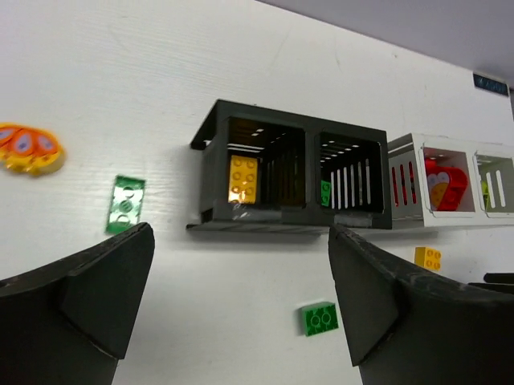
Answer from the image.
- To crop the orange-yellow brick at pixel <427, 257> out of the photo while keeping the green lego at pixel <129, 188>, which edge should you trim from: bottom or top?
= bottom
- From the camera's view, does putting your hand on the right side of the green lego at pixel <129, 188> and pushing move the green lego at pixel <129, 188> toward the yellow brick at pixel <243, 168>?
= no
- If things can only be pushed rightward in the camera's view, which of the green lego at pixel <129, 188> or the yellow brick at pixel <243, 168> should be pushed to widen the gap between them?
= the yellow brick
